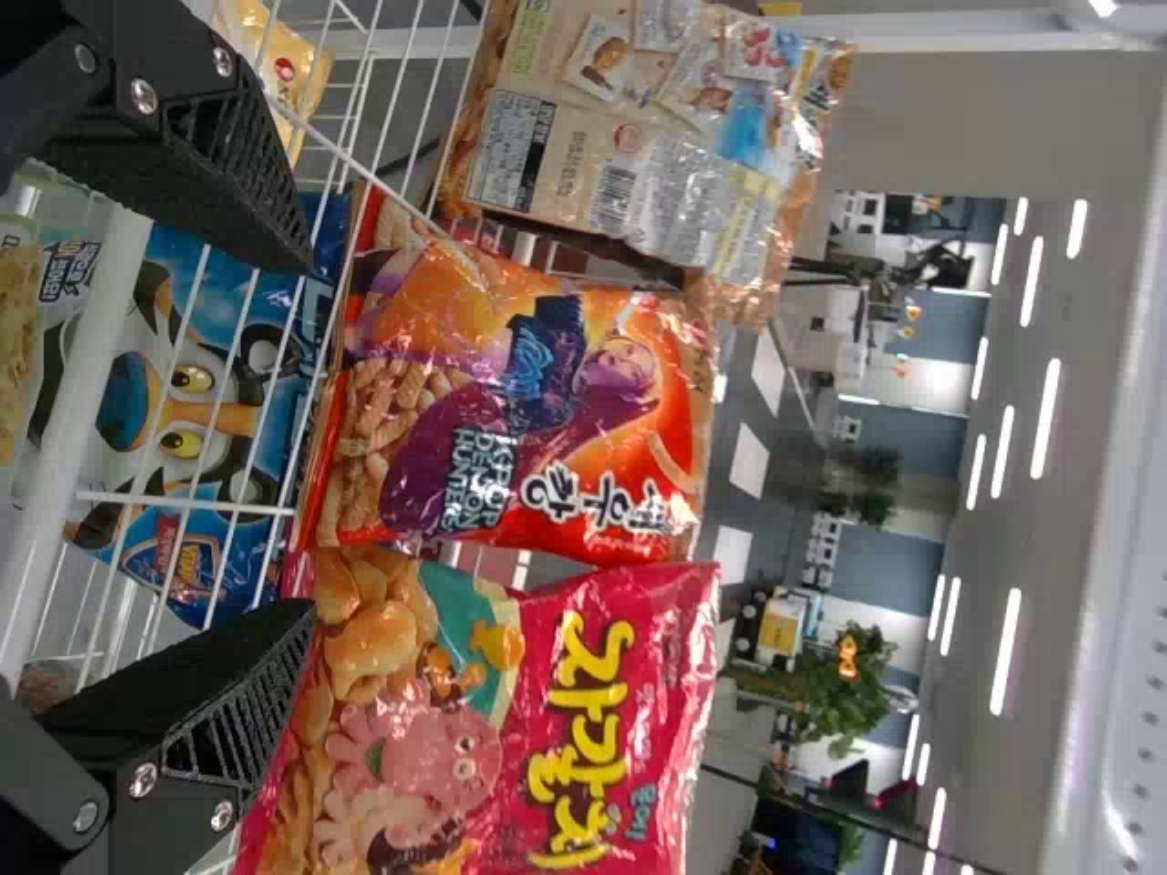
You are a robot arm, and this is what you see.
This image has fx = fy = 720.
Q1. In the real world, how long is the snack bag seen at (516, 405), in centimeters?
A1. About 20.1 centimeters.

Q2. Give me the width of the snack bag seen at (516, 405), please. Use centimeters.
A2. Around 13.8 centimeters, I'd say.

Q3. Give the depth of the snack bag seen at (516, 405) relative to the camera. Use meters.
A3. The camera is 0.354 meters from the snack bag seen at (516, 405).

